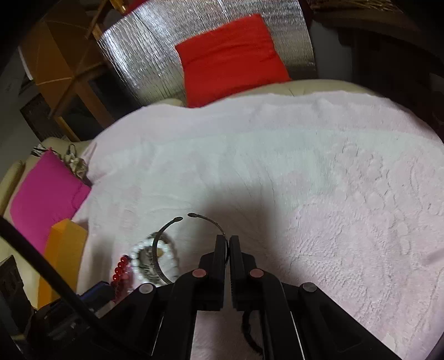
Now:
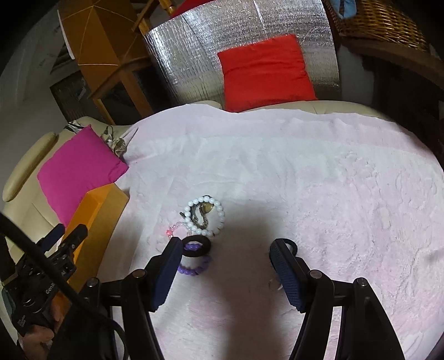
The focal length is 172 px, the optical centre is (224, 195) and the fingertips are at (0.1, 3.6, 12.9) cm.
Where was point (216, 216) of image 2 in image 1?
[168, 266]
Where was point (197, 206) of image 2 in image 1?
[145, 251]
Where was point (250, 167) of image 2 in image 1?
[211, 182]
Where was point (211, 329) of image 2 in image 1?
out of view
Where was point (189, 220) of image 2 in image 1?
[139, 271]
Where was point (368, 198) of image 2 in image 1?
[381, 211]
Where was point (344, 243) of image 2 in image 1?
[352, 291]
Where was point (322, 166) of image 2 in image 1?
[312, 169]
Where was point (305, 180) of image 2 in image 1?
[289, 198]
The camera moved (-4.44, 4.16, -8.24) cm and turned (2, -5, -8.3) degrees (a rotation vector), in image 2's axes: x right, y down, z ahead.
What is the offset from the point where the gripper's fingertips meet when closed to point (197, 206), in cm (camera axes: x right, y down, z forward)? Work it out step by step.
Match in image 1: (145, 251)
Lens distortion: too large to triangulate
Estimated depth ≈ 26.9 cm
Right of the camera ≈ -4.4 cm
Down from the camera ≈ 1.7 cm
Offset = (right, down, depth) - fingertips = (-4.4, 1.7, 26.9) - (0.1, 3.6, 12.9) = (-4.5, -1.9, 14.0) cm
If I closed now, would that point be between the fingertips? no
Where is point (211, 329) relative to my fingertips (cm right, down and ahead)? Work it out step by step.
Match in image 1: out of view, so can't triangulate
Estimated depth ≈ 15.3 cm
Right of the camera ≈ -1.5 cm
Down from the camera ≈ 15.5 cm
Offset = (right, down, depth) - fingertips = (-1.5, 15.5, 15.3) - (0.1, 3.6, 12.9) = (-1.6, 11.9, 2.4) cm
If I closed now, would that point be between the fingertips? no
